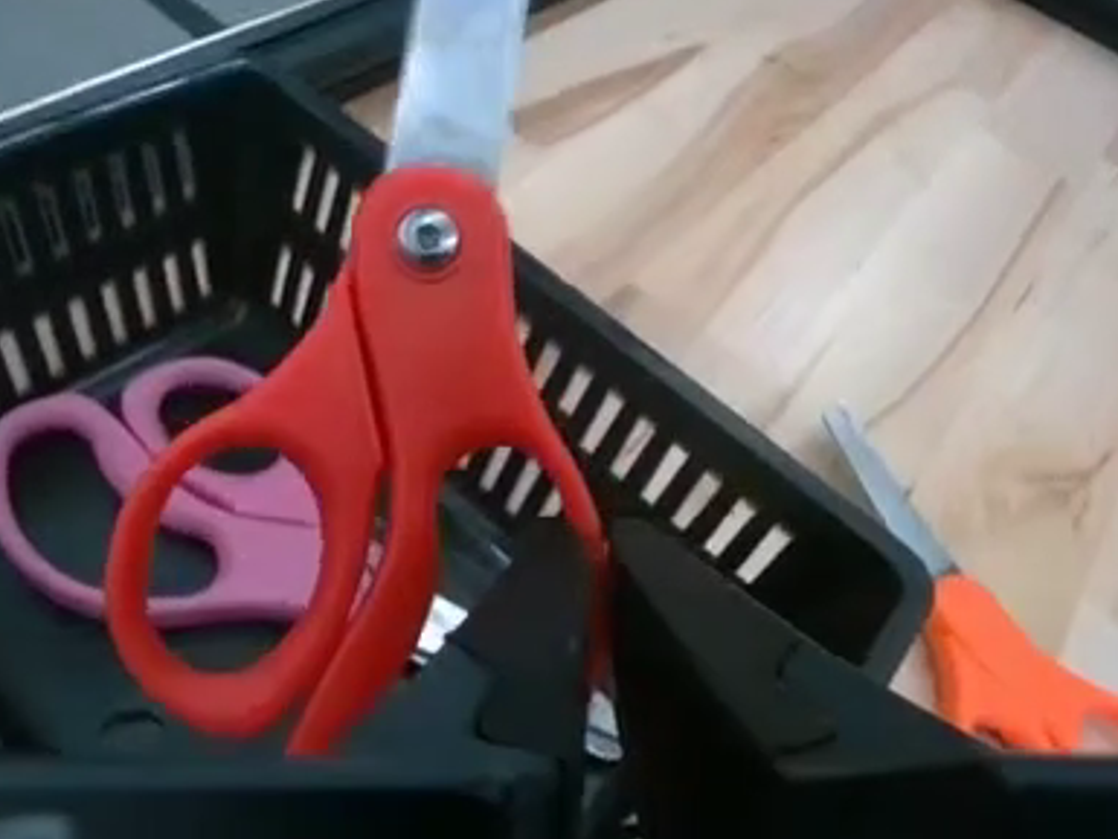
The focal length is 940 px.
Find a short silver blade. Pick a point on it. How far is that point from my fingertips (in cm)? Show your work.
Where the fingertips would meet: at (607, 562), depth: about 11.0 cm
Short silver blade: at (460, 79), depth: about 10.4 cm
Forward = object depth - fingertip depth = 10.4 - 11.0 = -0.6 cm
Right of the fingertips: about -1.7 cm
Down from the fingertips: about -5.4 cm
Total distance = sqrt(forward^2 + right^2 + down^2) = sqrt((-0.6)^2 + (-1.7)^2 + (-5.4)^2) = 5.7 cm
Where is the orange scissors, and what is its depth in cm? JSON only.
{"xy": [1020, 704], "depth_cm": 18.7}
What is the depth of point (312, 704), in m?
0.109
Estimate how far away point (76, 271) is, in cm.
17.5
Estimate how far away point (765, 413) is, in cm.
22.9
